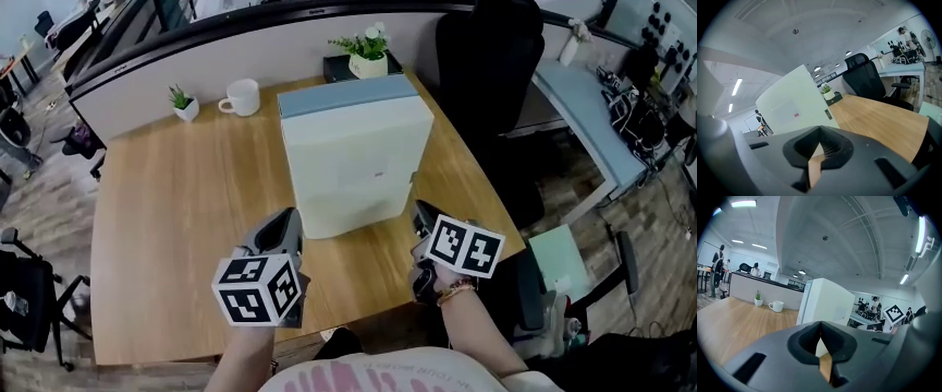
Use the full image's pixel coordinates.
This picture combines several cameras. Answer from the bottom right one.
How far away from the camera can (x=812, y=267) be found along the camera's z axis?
4.881 metres

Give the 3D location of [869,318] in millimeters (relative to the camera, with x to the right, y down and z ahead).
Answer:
(1146, 583, 1036)

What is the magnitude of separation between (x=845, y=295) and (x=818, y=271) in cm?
565.0

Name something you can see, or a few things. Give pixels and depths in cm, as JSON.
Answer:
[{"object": "white box", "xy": [829, 301], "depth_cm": 16.7}]

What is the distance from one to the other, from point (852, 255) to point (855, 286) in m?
2.858

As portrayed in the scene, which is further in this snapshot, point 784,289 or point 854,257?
point 854,257

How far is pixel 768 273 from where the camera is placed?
3.607 metres

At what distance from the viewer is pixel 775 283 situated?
53.0 cm

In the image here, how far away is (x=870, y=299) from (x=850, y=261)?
384.9cm

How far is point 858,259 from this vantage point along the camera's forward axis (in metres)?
2.652

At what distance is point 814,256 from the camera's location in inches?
137.84

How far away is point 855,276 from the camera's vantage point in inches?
176.02

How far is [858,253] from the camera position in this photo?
2271 millimetres

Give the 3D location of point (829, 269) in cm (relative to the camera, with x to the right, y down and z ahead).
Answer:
(81.9, -206.1, 470.6)

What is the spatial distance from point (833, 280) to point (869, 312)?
537.7 centimetres

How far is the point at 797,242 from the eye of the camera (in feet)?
7.918

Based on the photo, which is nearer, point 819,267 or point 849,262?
point 849,262

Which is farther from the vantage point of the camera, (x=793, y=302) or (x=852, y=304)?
(x=793, y=302)
